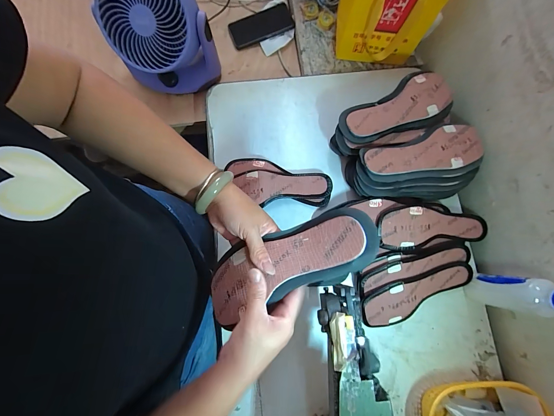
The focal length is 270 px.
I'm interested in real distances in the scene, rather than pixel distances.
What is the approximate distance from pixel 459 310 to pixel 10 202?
25.80 inches

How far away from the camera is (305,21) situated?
26.35 inches

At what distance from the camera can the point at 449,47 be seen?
0.572 metres

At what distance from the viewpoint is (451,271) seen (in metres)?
0.507

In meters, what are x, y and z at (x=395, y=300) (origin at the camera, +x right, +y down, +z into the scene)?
(0.215, 0.168, 0.485)

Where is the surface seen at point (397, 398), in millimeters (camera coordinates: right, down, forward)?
(219, 346, 484)

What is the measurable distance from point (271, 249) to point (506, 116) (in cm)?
47.8

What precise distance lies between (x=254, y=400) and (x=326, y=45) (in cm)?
78.2

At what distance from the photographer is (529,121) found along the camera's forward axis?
0.429 m

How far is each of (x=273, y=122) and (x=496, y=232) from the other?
491mm

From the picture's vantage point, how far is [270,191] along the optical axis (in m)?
0.531

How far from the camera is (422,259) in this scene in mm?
496

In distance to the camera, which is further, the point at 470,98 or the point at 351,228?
the point at 470,98

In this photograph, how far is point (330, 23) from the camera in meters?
0.661

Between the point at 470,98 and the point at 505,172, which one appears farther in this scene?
the point at 470,98

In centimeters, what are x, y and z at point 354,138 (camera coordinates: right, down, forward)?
(14.5, -13.1, 50.3)

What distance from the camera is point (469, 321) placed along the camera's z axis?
51.6 centimetres

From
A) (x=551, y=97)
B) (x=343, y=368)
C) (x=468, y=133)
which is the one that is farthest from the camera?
(x=468, y=133)

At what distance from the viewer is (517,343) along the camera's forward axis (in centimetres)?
48.2

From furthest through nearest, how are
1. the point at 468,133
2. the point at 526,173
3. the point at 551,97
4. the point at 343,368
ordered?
1. the point at 468,133
2. the point at 526,173
3. the point at 551,97
4. the point at 343,368

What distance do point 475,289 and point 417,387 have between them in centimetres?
21.2

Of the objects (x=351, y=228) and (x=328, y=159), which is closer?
(x=351, y=228)

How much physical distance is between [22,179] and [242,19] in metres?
0.717
